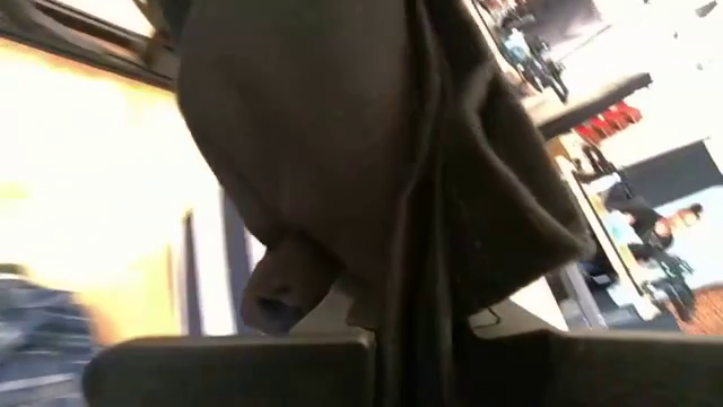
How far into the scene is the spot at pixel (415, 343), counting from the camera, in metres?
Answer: 0.068 m.
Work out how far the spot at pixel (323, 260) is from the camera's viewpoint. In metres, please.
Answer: 0.102 m.
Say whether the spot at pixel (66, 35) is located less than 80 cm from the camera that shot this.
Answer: Yep.
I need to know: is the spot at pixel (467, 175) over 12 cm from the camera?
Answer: Nope.
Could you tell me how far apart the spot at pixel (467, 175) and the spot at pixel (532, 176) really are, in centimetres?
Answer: 1.1 cm.
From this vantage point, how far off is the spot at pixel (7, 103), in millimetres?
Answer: 395 mm.
